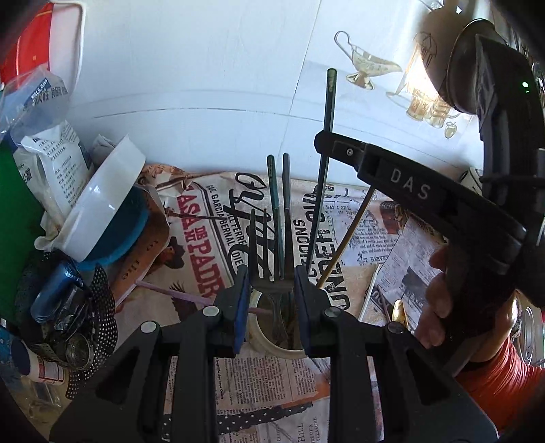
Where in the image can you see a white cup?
[272,337]

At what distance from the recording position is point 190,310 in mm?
248

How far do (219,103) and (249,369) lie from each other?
0.364 m

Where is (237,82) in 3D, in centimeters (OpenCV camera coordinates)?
(-5.0, -19.0, 24.3)

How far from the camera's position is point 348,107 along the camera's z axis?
0.949 feet

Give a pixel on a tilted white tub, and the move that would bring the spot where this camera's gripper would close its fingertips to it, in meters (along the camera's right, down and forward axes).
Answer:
(105,211), offset (-0.173, -0.043, 0.035)

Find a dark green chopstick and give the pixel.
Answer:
(329, 109)

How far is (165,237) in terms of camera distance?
0.275m

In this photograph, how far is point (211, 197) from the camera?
0.373 meters

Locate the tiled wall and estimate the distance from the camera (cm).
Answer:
[204, 85], 23.6 cm

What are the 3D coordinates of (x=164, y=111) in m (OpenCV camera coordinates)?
(-0.162, -0.161, 0.253)

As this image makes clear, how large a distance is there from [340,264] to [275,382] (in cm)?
22.2

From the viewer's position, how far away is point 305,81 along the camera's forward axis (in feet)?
0.825

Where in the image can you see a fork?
(268, 272)

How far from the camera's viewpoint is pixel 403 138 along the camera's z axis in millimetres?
339

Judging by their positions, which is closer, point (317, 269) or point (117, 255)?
point (117, 255)

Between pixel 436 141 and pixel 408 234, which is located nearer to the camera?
pixel 436 141

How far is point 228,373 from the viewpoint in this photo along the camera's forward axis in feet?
0.672

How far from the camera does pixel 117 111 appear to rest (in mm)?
226

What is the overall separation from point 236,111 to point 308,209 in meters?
0.231

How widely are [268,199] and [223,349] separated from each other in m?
0.347

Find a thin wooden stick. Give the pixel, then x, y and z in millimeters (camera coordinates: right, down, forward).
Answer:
(344, 245), at (70, 26, 195)
